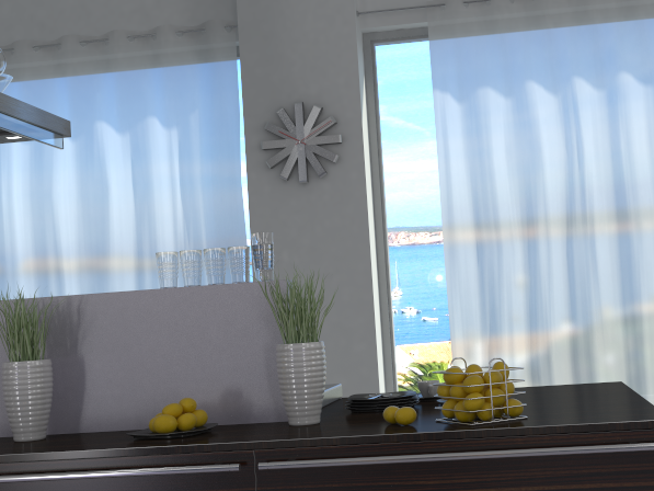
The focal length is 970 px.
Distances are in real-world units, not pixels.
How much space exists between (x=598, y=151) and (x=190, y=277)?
3394mm

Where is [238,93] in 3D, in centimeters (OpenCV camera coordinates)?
(-56, -97, 630)

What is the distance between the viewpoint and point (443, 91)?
6.03 m

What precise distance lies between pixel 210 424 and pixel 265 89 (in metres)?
3.54

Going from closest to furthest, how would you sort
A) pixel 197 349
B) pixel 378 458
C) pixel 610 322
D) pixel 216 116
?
pixel 378 458, pixel 197 349, pixel 610 322, pixel 216 116

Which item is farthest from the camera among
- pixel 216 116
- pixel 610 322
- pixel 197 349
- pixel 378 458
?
pixel 216 116

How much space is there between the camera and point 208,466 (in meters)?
2.58

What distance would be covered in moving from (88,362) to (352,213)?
9.82 ft

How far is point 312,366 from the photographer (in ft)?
9.53

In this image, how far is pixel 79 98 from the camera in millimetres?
6454

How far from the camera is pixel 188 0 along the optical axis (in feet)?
21.2

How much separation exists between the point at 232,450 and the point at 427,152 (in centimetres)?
387

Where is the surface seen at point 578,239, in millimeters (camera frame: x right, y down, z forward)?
(1525, -37, 5786)

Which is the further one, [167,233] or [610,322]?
[167,233]

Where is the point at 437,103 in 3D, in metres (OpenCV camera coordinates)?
(0.69, -0.88, 6.04)

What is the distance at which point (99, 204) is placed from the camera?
6420mm

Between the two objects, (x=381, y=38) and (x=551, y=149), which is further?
(x=381, y=38)

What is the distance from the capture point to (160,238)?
250 inches

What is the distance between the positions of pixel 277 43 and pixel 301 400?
12.1 feet

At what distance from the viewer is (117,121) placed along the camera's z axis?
6.38 meters

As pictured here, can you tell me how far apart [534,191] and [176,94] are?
7.72ft

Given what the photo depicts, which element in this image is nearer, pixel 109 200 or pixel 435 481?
pixel 435 481

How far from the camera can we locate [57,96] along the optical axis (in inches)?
258
